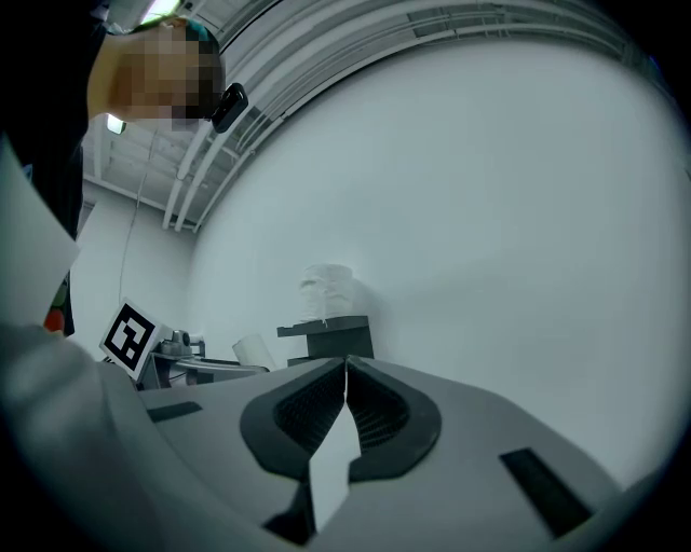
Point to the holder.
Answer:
(329,333)

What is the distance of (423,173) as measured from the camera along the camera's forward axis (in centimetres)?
31.4

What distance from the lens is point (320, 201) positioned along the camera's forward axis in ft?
1.556

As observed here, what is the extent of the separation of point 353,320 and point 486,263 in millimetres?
245

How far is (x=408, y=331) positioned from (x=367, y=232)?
225mm

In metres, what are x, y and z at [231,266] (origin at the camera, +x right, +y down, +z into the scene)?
(-0.602, -0.035, 0.756)

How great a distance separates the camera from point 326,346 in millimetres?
343

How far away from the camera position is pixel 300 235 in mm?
485

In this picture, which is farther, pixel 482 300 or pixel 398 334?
pixel 398 334

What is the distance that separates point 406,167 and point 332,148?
13.45 inches

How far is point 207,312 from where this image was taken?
87.6 centimetres

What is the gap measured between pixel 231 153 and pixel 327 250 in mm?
1424

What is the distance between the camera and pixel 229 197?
3.851ft

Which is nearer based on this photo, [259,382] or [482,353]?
[259,382]

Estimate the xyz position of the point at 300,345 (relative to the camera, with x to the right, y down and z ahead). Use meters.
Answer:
(-0.118, 0.189, 0.396)

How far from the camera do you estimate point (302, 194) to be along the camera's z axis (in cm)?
53.6

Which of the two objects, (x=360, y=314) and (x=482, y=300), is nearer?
(x=482, y=300)

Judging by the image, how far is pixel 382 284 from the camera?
12.44 inches
